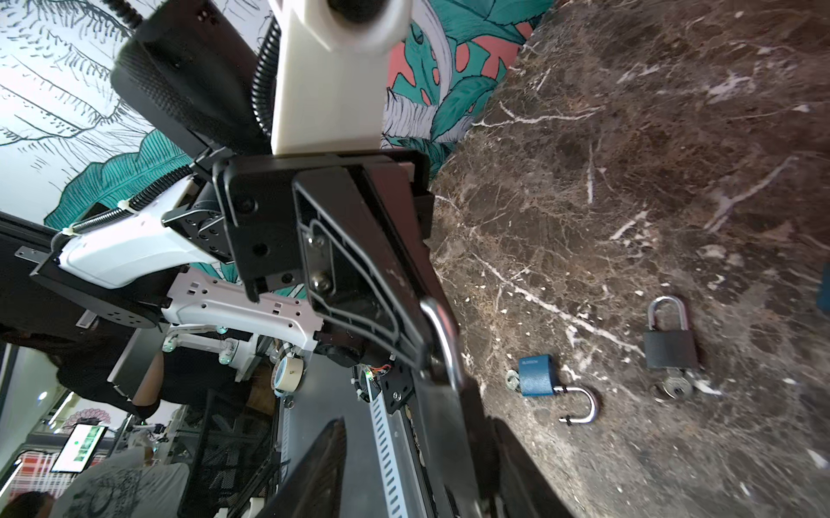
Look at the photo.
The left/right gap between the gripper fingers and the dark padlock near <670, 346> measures 20.7 cm right.
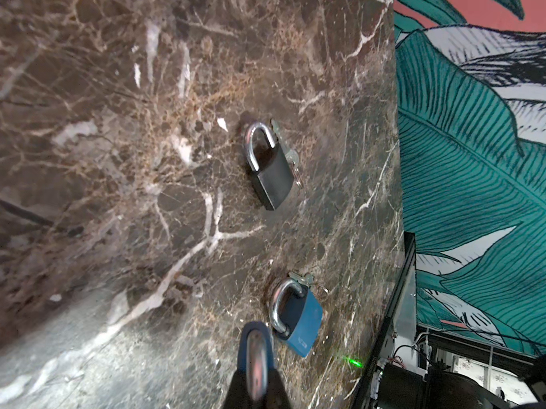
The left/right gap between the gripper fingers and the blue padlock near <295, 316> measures 3.4 cm right.
